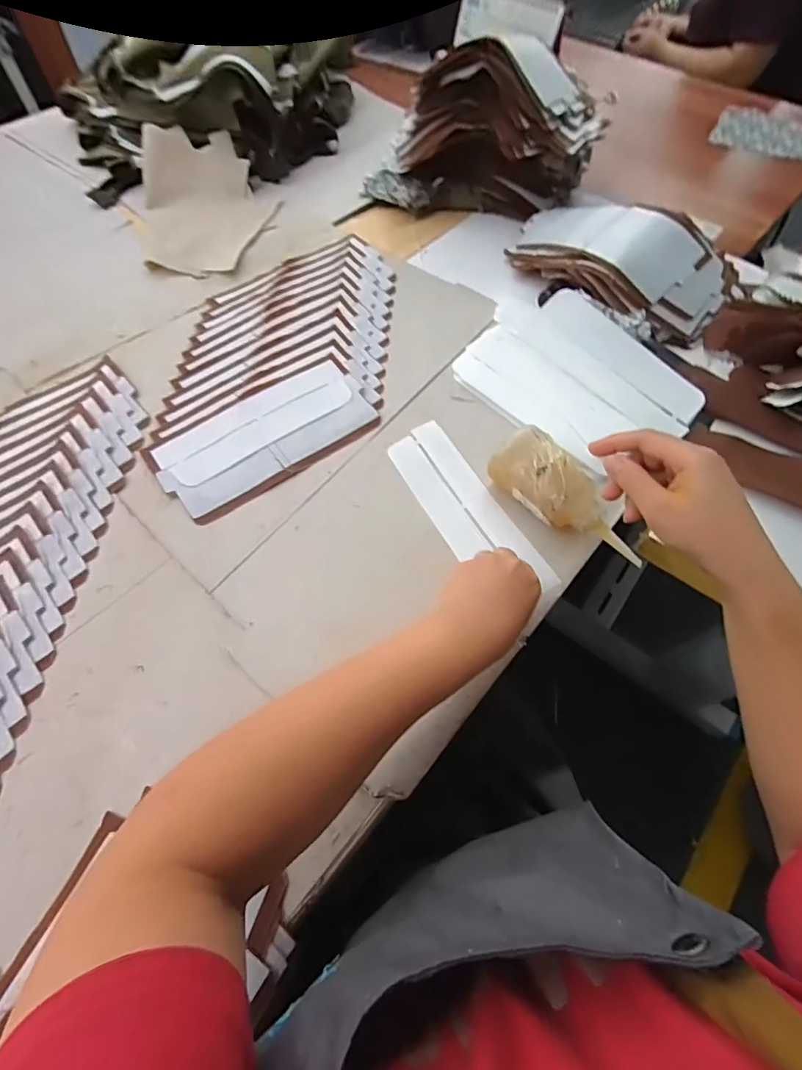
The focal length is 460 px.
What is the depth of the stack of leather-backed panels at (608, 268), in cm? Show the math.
Edges: (531, 217), (719, 309)
Actual size ≈ 28.0 cm
Size in the image = √((719 - 531)² + (309 - 217)²) = 209 px
Distance from the camera = focal length × actual size / size in the image = 460 × 28.0 / 209 = 61.6 cm
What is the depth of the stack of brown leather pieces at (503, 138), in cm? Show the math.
Edges: (364, 194), (611, 100)
Actual size ≈ 39.1 cm
Size in the image = √((611 - 364)² + (194 - 100)²) = 264 px
Distance from the camera = focal length × actual size / size in the image = 460 × 39.1 / 264 = 68.1 cm
